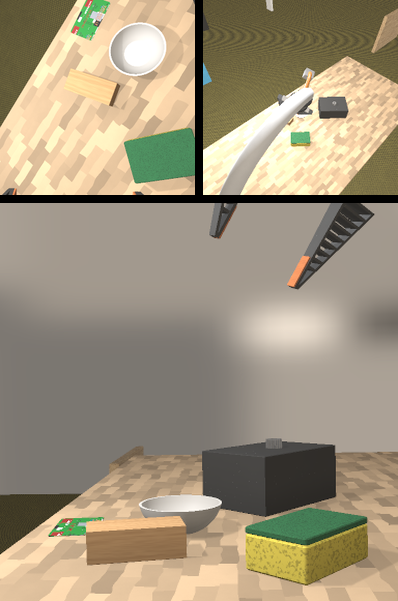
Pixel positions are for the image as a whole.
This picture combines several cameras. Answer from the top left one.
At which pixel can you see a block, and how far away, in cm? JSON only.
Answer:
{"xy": [92, 86], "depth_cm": 42.3}

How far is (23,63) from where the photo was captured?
1.451 metres

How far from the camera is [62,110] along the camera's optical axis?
0.469 meters

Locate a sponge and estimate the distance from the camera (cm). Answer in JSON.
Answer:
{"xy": [164, 156], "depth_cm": 37.4}

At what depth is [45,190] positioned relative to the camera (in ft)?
1.513

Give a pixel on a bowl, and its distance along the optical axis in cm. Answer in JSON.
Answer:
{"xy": [137, 49], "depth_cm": 43.7}

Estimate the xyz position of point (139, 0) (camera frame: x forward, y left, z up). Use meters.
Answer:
(0.449, -0.080, 0.186)

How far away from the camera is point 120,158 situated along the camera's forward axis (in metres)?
0.430

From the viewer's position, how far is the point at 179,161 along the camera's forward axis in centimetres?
36.8

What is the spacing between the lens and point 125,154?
428 millimetres

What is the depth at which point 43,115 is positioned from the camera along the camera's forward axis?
48.0 cm

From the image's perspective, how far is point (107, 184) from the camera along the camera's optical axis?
0.431m

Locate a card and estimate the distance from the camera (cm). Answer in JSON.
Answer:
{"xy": [90, 18], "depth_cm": 47.3}
